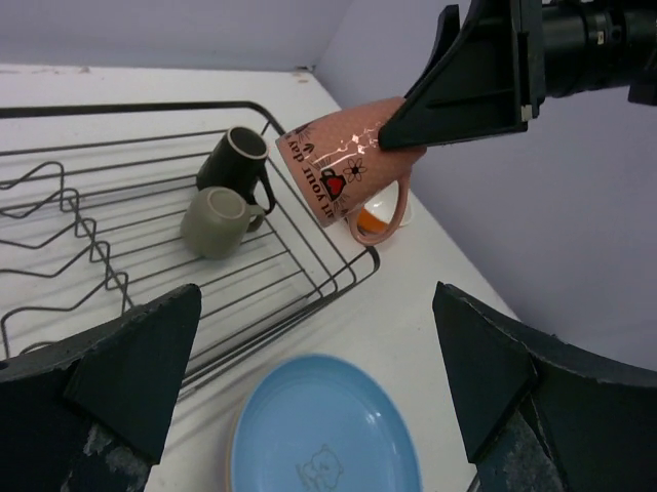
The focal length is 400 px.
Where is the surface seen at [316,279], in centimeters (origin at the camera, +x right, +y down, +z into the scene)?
(-2.3, 3.8, 51.2)

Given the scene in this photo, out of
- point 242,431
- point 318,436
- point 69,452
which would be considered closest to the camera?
point 69,452

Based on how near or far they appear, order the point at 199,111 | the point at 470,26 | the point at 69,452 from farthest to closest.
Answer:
1. the point at 199,111
2. the point at 470,26
3. the point at 69,452

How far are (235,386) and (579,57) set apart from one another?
1.240 ft

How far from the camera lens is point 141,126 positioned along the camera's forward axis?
508 mm

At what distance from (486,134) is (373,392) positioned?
0.287 metres

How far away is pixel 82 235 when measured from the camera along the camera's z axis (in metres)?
0.385

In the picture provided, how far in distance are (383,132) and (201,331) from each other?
26.8cm

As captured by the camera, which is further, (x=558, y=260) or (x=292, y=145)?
(x=558, y=260)

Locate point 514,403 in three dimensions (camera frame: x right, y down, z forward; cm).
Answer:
(4.1, 3.6, 9.1)

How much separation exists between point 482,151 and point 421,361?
1.322 feet

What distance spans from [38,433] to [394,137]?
221mm

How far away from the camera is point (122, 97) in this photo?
52.0 centimetres

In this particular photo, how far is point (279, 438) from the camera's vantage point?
1.156 feet

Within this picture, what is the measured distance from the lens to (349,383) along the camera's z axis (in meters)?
0.416

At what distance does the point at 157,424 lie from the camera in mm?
116

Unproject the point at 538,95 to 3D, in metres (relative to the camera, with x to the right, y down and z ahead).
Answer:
(0.122, -0.092, 0.238)

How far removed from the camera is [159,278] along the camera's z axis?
0.404 m

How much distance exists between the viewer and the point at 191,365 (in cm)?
37.1

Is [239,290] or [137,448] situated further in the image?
[239,290]

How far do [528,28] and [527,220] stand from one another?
20.80 inches

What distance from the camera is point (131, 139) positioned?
19.08 inches

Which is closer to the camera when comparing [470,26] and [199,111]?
[470,26]
